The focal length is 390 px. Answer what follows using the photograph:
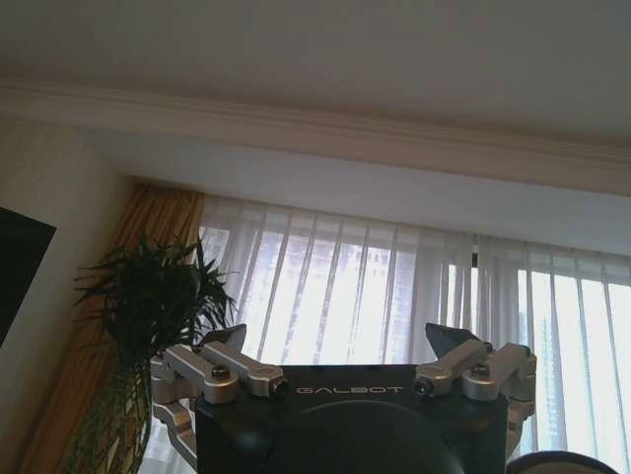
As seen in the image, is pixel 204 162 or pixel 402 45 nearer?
pixel 402 45

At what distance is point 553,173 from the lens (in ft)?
6.223

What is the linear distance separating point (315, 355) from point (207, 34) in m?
1.863

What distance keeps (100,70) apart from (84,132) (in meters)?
0.370

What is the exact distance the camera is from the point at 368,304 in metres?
2.588

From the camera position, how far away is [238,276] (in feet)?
8.906

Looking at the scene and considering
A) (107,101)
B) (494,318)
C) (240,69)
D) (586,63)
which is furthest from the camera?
(494,318)

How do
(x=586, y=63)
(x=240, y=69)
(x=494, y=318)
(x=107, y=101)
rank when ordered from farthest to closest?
1. (x=494, y=318)
2. (x=107, y=101)
3. (x=240, y=69)
4. (x=586, y=63)

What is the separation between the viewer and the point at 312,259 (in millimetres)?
2726

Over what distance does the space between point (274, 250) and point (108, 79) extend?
142.3cm

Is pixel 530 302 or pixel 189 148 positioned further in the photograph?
pixel 530 302

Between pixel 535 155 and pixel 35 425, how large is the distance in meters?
3.133

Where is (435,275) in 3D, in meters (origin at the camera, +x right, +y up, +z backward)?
(0.807, -0.232, -2.663)

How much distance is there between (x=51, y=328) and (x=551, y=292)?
3165mm

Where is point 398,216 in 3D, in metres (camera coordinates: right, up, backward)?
(0.531, 0.160, -2.542)

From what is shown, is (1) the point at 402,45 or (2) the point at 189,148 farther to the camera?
(2) the point at 189,148

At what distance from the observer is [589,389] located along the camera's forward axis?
2.351 m

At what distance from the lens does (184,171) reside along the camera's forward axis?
244.6cm

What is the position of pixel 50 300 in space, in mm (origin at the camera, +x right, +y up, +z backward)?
(-1539, -344, -2223)

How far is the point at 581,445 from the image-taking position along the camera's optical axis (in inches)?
87.86

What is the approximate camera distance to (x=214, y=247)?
110.65 inches

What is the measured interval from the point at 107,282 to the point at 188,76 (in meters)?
1.091

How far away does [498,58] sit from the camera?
5.098 feet
